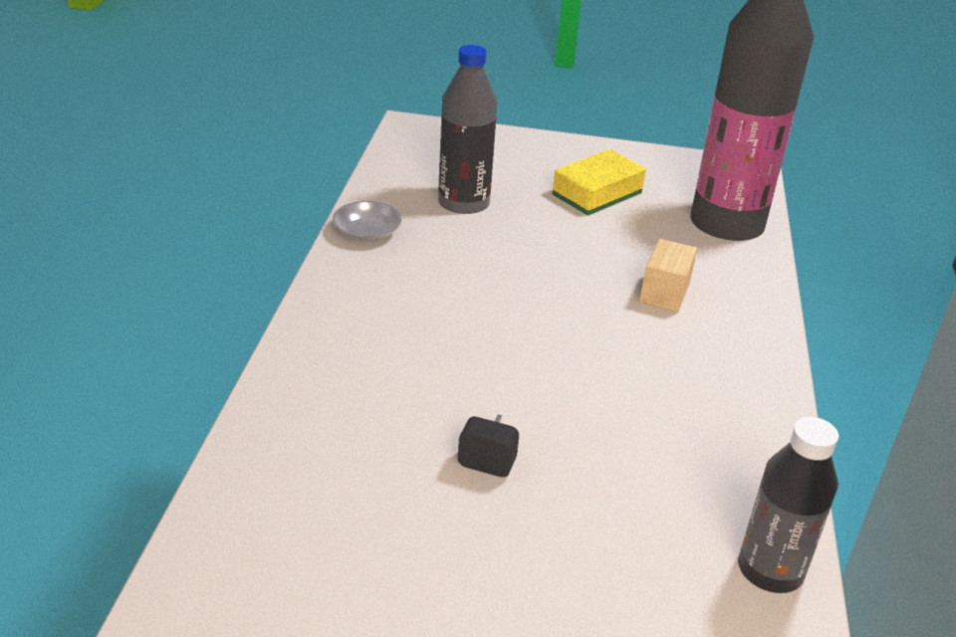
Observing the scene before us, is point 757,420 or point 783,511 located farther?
point 757,420

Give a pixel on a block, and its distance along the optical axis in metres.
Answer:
(668, 275), 1.070 metres

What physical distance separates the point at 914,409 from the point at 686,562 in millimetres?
887

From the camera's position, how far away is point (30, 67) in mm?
3378

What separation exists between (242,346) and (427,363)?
136.7 centimetres

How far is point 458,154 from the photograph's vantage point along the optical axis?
118.4 cm

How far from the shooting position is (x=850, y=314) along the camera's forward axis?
2.52 meters

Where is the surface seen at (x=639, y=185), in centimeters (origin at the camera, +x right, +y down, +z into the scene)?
(19.5, -16.0, 127.9)

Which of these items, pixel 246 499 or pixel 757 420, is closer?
pixel 246 499

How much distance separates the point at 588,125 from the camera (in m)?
3.27

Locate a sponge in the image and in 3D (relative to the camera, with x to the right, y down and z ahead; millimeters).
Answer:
[598, 181], at (141, -160, 1236)

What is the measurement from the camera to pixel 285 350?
1.00m

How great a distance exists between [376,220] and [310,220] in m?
1.57

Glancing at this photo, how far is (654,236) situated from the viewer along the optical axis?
1212 millimetres

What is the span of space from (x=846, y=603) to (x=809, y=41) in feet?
3.46

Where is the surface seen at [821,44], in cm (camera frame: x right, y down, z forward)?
(127.6, -102.0, 394.3)

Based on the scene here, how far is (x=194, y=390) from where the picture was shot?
2162 mm

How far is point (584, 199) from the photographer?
123.4 centimetres

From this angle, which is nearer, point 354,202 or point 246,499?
point 246,499
